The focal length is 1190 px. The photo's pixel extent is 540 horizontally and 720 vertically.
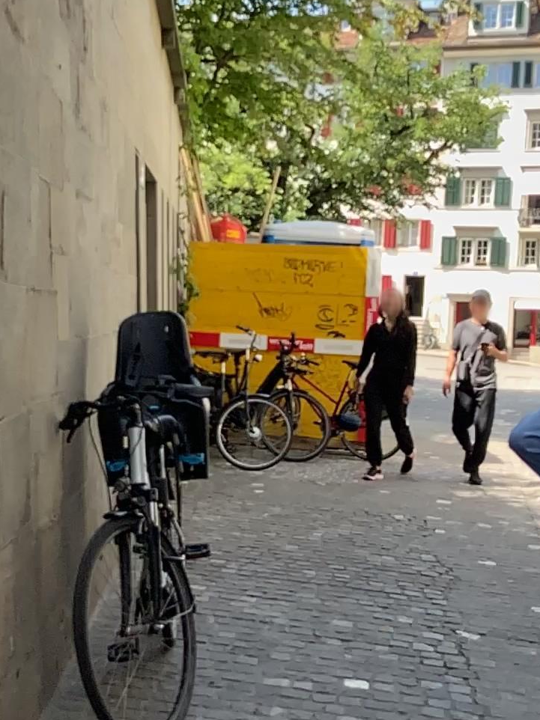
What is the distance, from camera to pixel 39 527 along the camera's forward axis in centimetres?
391

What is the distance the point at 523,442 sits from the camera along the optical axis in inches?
83.6

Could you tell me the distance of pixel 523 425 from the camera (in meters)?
2.17

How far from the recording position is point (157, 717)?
3.78m

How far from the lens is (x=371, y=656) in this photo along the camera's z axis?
15.6 feet

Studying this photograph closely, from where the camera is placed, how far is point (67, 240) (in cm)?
441

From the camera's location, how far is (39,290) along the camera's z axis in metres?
3.73

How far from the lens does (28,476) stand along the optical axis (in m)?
3.59

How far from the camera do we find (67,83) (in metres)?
4.45
